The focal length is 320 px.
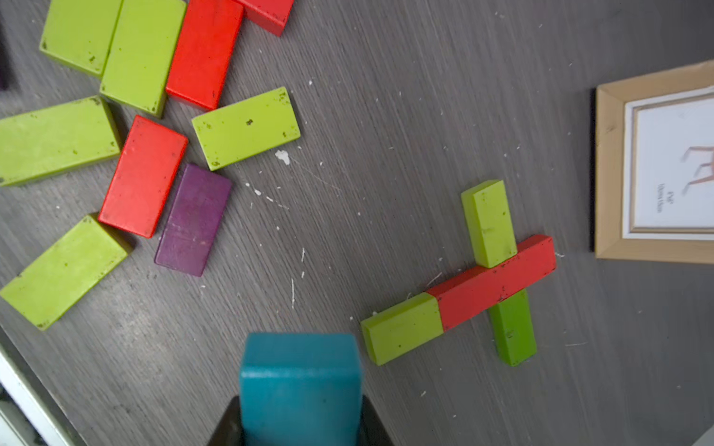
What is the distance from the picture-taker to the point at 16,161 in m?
0.135

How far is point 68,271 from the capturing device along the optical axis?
0.488 ft

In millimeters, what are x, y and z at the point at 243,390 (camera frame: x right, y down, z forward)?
(-27, 37, 71)

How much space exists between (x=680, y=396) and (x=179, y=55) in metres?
0.577

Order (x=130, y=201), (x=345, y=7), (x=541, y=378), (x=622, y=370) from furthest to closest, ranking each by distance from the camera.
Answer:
(x=622, y=370), (x=541, y=378), (x=345, y=7), (x=130, y=201)

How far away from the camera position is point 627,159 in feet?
1.024

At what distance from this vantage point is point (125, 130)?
165 millimetres

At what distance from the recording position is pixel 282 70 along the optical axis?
0.202 meters

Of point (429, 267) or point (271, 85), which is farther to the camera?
point (429, 267)

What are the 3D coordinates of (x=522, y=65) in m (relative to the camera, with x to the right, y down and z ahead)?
(0.128, -0.116, 0.281)

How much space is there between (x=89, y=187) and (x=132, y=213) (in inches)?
1.30

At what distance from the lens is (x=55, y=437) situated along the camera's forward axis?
0.533 ft

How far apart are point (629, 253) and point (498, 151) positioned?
151mm

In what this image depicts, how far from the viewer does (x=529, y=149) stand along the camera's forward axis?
0.960ft

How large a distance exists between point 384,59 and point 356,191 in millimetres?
88

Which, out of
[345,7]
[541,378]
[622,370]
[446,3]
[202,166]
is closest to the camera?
[202,166]

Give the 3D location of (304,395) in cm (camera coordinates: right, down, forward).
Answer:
(-1.3, 3.8, 7.3)

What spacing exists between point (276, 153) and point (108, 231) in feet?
0.355

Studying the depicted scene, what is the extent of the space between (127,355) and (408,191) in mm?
218

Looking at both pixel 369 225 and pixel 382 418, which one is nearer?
pixel 369 225

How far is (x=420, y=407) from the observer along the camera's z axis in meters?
0.272

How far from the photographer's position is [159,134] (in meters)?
0.161

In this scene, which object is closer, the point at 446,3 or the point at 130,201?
the point at 130,201
